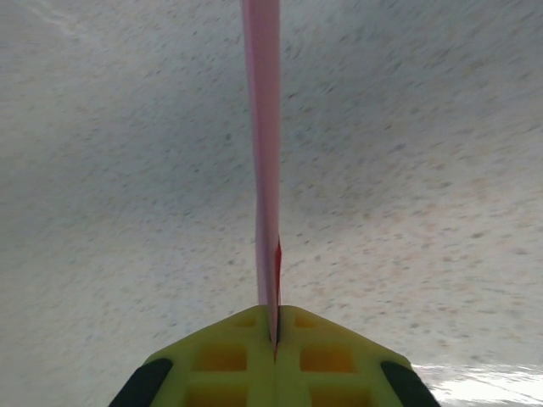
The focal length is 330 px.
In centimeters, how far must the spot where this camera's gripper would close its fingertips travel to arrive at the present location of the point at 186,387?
4.0

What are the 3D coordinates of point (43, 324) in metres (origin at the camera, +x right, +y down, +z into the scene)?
(-0.252, 0.134, 0.362)

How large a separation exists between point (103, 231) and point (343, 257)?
240mm

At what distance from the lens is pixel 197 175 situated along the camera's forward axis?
29.1cm

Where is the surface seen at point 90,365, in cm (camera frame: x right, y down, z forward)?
(-18.3, 16.4, 33.0)

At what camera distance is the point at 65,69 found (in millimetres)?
370

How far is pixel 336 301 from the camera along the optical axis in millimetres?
237

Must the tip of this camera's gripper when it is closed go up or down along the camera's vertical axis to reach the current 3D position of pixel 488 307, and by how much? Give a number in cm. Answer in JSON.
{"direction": "down", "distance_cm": 3.0}

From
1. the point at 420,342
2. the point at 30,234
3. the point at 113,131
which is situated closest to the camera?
the point at 420,342

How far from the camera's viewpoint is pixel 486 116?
20.6cm

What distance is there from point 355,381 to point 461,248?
0.18m

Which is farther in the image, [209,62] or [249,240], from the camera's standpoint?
[209,62]

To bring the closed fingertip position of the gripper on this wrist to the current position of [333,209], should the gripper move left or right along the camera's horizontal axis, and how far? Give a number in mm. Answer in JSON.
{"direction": "right", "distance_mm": 44}

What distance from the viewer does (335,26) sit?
248 mm

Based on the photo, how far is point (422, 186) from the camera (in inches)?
8.62

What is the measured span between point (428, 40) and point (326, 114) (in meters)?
0.08

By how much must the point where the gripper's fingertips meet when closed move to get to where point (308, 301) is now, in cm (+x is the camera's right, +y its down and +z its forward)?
(2.6, 3.9, 15.2)

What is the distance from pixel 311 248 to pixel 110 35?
0.30m

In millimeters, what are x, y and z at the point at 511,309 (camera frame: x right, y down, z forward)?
(144, 64, 196)

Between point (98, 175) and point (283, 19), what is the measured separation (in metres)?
0.23

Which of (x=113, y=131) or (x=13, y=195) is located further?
(x=13, y=195)

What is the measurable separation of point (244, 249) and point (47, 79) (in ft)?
1.05

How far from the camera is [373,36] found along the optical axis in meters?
0.24

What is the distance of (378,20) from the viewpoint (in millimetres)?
236

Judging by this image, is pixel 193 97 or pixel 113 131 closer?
pixel 193 97

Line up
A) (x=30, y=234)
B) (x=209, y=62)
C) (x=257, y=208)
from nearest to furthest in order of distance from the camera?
(x=257, y=208), (x=209, y=62), (x=30, y=234)

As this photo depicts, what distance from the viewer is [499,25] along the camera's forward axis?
0.21 m
